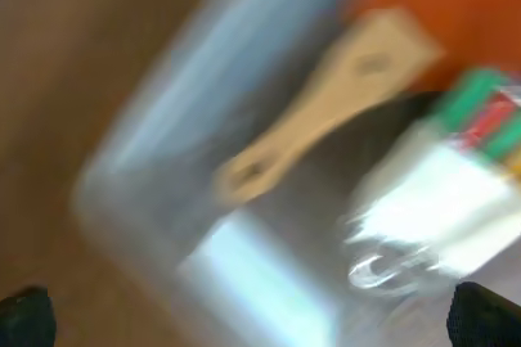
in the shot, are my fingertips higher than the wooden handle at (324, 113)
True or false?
False.

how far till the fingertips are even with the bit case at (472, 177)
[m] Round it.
0.09 meters along the approach axis.

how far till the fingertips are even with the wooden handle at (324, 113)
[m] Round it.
0.12 meters along the approach axis.

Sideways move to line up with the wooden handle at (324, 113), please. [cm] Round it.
3 centimeters right.

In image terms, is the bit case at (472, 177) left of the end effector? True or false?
False

